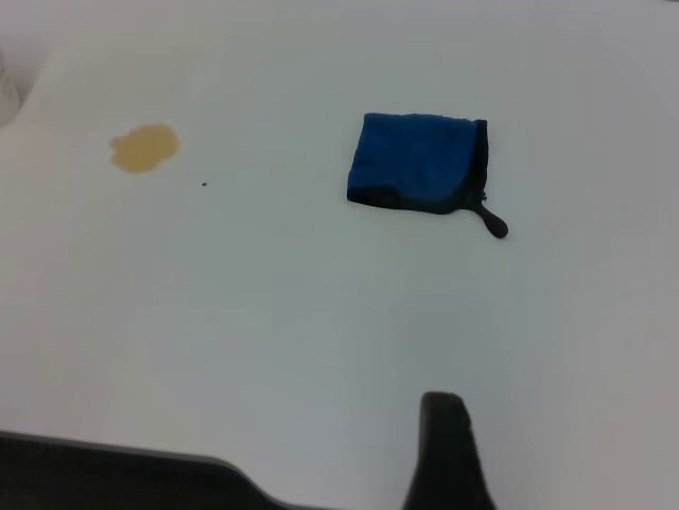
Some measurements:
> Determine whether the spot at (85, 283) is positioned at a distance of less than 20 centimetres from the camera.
no
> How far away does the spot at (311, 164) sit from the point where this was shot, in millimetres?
Maybe 611 millimetres.
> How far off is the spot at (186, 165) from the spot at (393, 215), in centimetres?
About 20.1 centimetres.
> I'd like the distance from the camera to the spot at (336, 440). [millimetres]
472 millimetres or so.
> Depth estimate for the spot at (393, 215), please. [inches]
It's about 22.8 inches away.
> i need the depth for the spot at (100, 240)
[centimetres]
56.6 centimetres.
